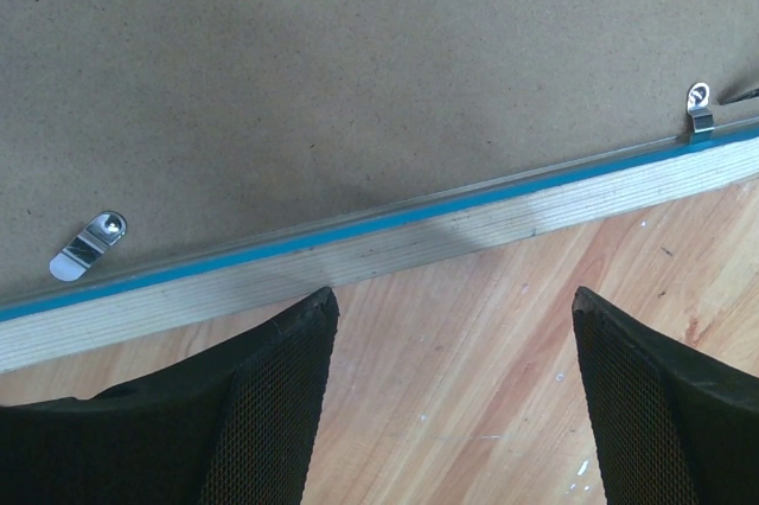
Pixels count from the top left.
**For alignment with the small metal clip seen at column 97, row 237, what lateral step should the arm take?**
9.5 centimeters to the left.

